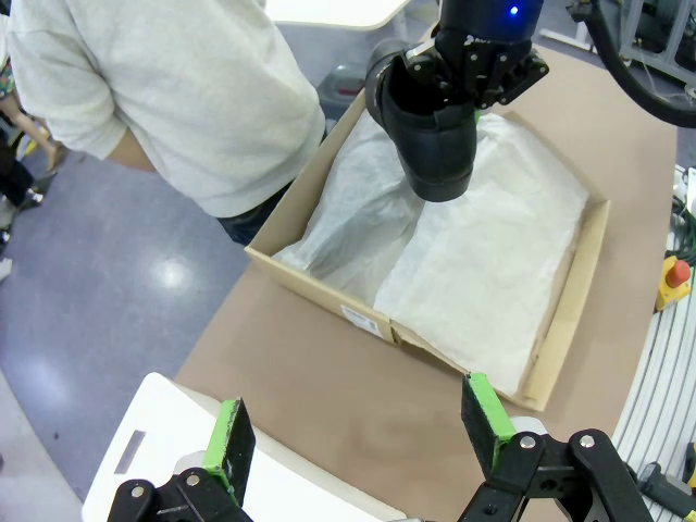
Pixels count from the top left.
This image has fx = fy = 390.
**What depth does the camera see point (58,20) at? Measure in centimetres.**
Its depth is about 32.3 centimetres.

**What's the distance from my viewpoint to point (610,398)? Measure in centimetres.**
Somewhere near 43.3 centimetres.

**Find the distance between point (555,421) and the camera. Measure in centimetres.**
It's 44.2 centimetres away.

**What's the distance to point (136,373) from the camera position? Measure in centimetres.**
About 164.5 centimetres.

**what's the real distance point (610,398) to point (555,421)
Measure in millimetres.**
Somewhere around 89 millimetres.

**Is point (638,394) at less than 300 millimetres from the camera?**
no

